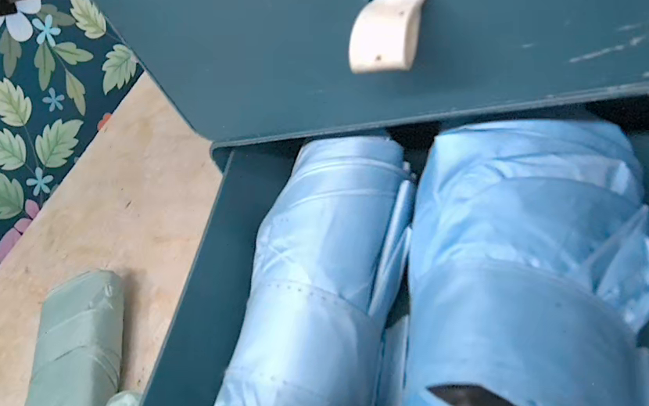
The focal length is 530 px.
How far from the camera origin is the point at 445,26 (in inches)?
5.22

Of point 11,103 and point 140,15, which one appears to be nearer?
point 140,15

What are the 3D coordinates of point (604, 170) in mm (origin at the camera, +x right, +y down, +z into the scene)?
(69, -8, 150)

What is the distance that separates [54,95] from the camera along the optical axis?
0.636m

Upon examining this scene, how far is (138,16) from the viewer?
0.148 meters

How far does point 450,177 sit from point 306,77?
48 millimetres

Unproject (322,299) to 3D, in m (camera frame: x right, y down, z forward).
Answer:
(-0.002, 0.026, 0.157)

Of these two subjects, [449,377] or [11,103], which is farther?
[11,103]

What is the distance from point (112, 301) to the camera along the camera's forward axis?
37.1 cm

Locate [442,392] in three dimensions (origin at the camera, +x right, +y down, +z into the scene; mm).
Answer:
(25, 40, 126)

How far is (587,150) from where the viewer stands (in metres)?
0.152

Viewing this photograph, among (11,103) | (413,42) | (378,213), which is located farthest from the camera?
(11,103)

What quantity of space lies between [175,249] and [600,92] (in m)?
0.342

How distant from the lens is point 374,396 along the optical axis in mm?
165

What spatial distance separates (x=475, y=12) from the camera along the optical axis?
12.9cm

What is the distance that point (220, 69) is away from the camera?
0.157 metres

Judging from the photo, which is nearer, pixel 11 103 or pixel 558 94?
pixel 558 94

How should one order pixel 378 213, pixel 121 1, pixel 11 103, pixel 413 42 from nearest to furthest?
pixel 413 42 < pixel 121 1 < pixel 378 213 < pixel 11 103

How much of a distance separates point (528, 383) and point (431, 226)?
1.80 inches

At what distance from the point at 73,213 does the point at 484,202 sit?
497mm

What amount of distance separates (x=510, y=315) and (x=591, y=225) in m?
0.032

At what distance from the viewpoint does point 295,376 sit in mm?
149

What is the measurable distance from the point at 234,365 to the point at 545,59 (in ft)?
0.367
